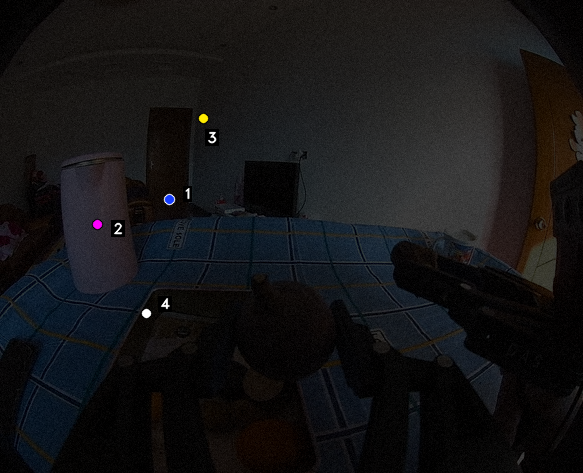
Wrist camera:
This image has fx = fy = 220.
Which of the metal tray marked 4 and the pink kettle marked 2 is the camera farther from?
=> Farther: the pink kettle
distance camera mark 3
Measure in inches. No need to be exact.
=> I'd say 130 in.
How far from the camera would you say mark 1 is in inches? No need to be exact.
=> 153 in or so.
